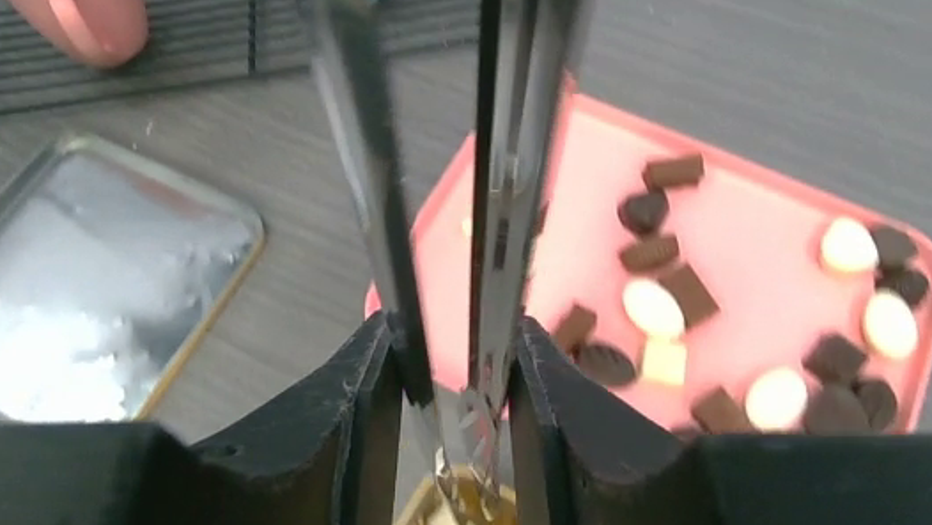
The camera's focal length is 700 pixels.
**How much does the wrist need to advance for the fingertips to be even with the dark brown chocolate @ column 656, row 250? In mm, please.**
185 mm

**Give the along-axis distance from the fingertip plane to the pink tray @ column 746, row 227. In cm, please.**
21.0 cm

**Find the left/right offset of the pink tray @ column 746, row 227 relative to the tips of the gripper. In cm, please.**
17.8 cm to the right

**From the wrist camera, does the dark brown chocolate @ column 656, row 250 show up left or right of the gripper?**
right

